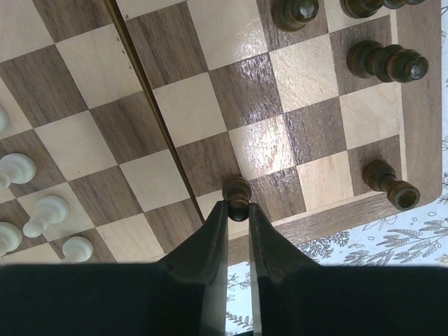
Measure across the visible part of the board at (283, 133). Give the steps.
True size ≈ 22.8 cm
Edges: (3, 133), (440, 133)
Apparent size = 440 − 3 = 437 px
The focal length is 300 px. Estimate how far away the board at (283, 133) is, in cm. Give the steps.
Distance = focal length × true size ÷ apparent size = 300 × 22.8 ÷ 437 = 15.7 cm
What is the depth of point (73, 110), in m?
0.14
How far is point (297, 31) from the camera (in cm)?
13.9
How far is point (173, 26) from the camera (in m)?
0.13
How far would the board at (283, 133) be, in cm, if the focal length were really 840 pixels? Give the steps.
Distance = focal length × true size ÷ apparent size = 840 × 22.8 ÷ 437 = 43.8 cm
